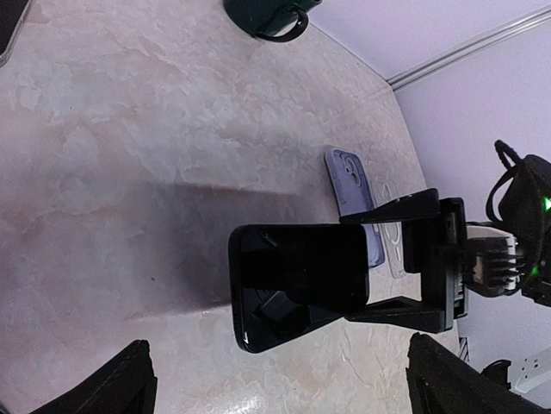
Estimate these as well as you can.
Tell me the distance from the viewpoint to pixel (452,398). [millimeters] 62
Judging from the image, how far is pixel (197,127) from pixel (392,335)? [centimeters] 34.2
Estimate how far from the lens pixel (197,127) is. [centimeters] 23.0
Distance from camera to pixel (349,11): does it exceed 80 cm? no
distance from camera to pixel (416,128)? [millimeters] 777
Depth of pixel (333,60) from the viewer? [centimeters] 48.5
